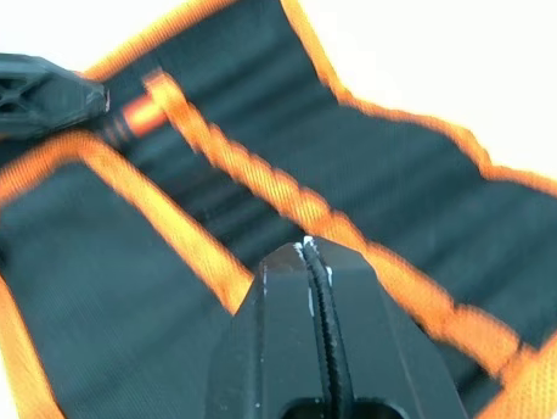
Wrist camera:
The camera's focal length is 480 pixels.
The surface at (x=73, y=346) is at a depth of 5 inches.
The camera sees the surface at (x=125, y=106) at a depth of 8 inches.
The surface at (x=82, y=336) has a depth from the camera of 5 inches.
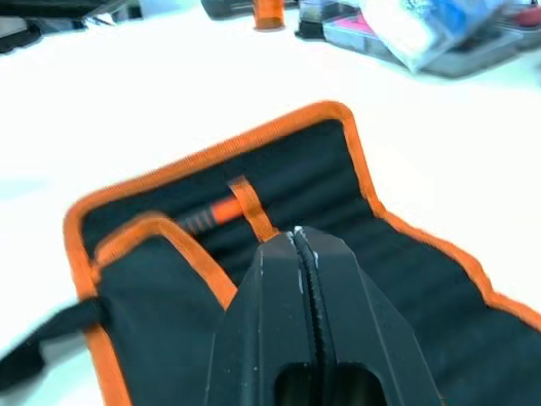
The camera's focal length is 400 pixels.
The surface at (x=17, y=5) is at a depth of 6 inches.
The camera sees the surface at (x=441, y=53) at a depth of 16 inches.
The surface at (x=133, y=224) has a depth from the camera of 8 inches.
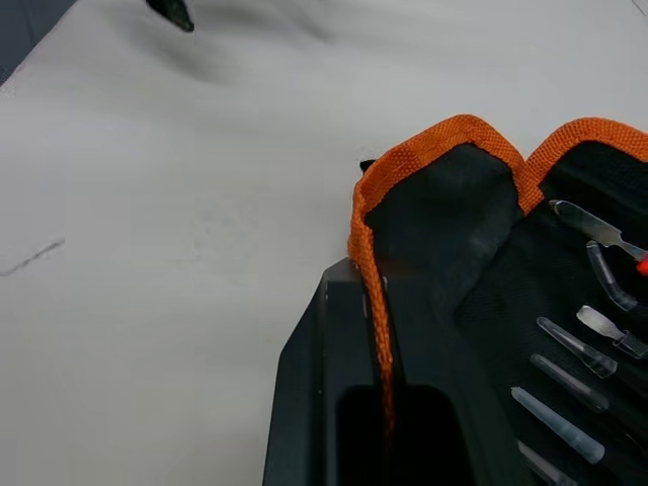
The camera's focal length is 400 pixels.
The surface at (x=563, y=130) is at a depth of 5 inches.
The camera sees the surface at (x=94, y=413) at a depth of 4 inches.
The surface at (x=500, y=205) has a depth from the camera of 5 inches.
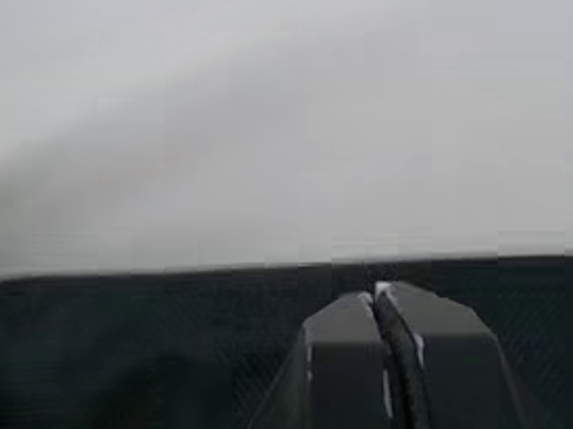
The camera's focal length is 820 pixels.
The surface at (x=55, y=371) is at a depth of 5 inches.
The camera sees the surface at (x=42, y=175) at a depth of 8 inches.
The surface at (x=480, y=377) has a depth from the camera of 3 inches.
